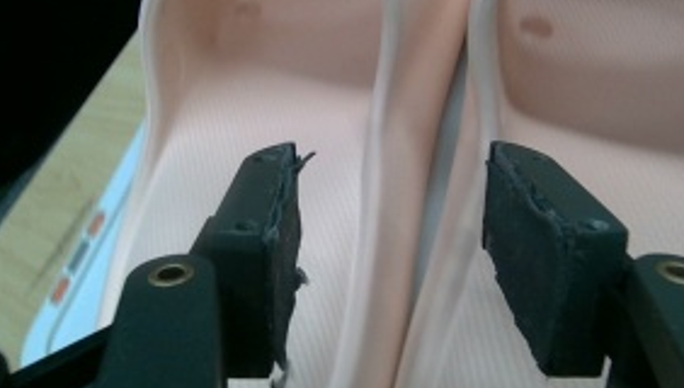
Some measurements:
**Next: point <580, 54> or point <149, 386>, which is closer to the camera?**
point <149, 386>

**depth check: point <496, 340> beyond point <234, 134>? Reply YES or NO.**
NO

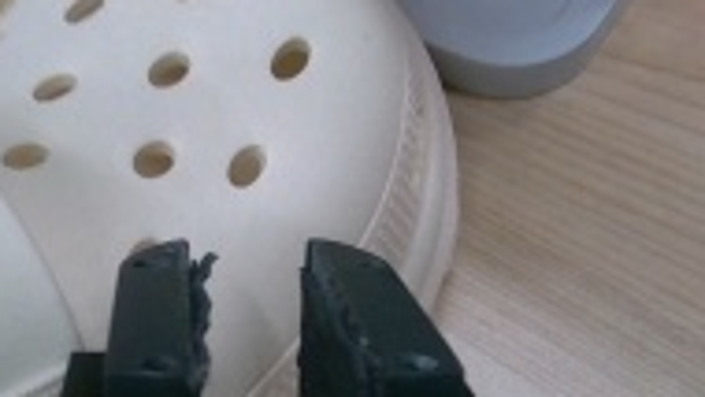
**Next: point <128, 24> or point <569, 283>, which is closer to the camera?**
point <128, 24>

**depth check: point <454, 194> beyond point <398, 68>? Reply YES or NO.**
YES

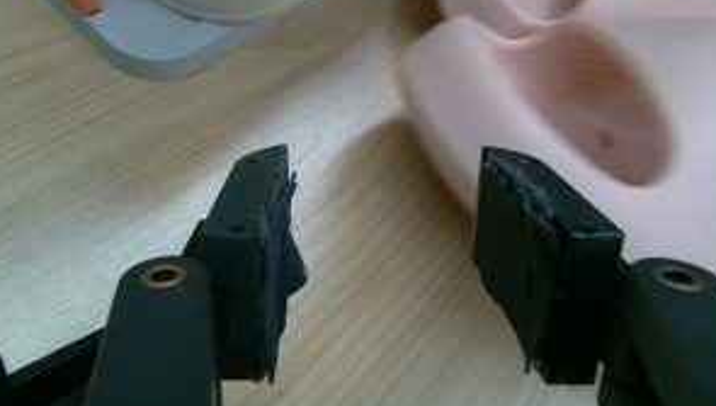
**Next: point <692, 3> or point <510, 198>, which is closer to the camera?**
point <510, 198>

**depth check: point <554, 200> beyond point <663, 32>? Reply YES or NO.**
NO

